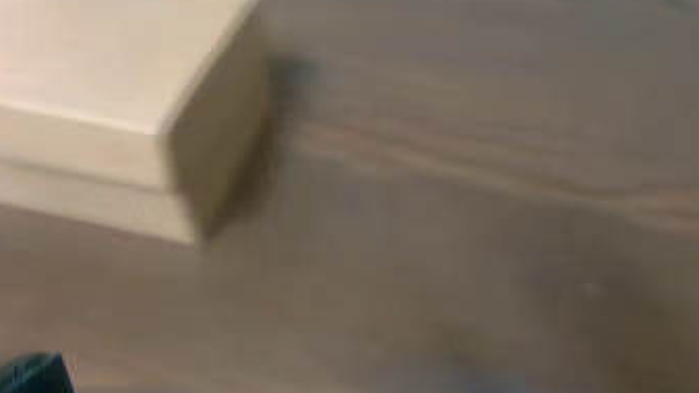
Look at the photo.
Tell me which of point (81, 100) and point (468, 172) is more distant from the lens.

Point (468, 172).

Measured from the camera, is point (449, 27) farther than point (400, 228)? Write 1 for yes and 0 for no.

1

I need to know: is point (77, 282) over 7 inches from the camera? Write 1 for yes and 0 for no.

1

Find the real distance, not the image one, between point (77, 282) and point (420, 247). In inches, please. Roughly is fine. Write numbers in words.

Eight inches.

How far is point (81, 100) away from point (400, 228) in inches? Roughly is fine. Write numbers in words.

Eight inches.

Compute the depth of point (251, 178) in camera coordinates. In inches, please. Roughly is fine. Write numbers in words.

Eighteen inches.

10 inches: is point (420, 247) farther than that from the camera? Write 1 for yes and 0 for no.

1

